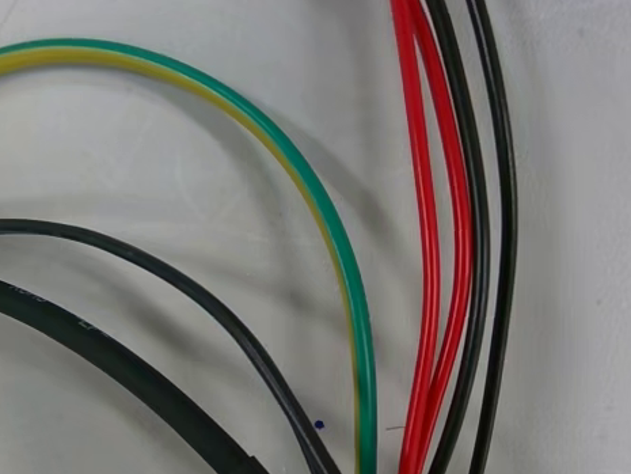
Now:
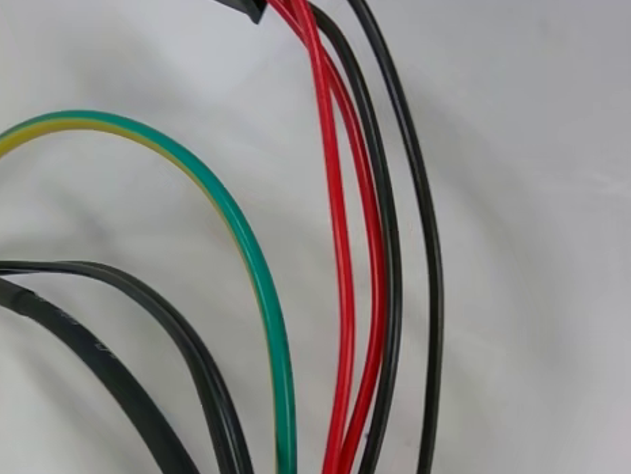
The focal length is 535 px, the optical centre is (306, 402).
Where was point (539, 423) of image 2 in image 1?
[539, 368]
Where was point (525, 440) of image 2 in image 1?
[523, 395]
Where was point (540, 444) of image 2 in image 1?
[545, 397]
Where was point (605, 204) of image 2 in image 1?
[603, 14]
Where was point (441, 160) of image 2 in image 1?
[337, 0]
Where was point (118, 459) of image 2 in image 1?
out of view
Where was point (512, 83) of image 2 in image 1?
out of view
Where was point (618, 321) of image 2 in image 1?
out of view
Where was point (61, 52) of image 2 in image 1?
out of view
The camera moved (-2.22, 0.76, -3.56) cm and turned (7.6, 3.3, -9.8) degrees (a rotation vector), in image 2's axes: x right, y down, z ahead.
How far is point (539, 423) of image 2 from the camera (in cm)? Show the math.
Same point in image 1: (539, 368)
Lens distortion: small
Without the rotation = (539, 368) rotated by (-7.6, -3.3, 9.8) degrees = (501, 476)
Parallax in y = 476 − 423 = 53 px
Pixels from centre = 476 − 402 = 74 px
Depth = (focal length × move down − pixels from centre × move ahead) / parallax = (535 × 0.76 − 74 × (-3.56)) / 53 = (406.6 − (-263.44)) / 53 = 670.04 / 53 = 12.6 cm
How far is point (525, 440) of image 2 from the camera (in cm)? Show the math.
Same point in image 1: (523, 395)
Lens distortion: small
Without the rotation = (523, 395) rotated by (-7.6, -3.3, 9.8) degrees = (482, 500)
Parallax in y = 500 − 440 = 60 px
Pixels from centre = 500 − 402 = 98 px
Depth = (focal length × move down − pixels from centre × move ahead) / parallax = (535 × 0.76 − 98 × (-3.56)) / 60 = (406.6 − (-348.88)) / 60 = 755.48 / 60 = 12.6 cm
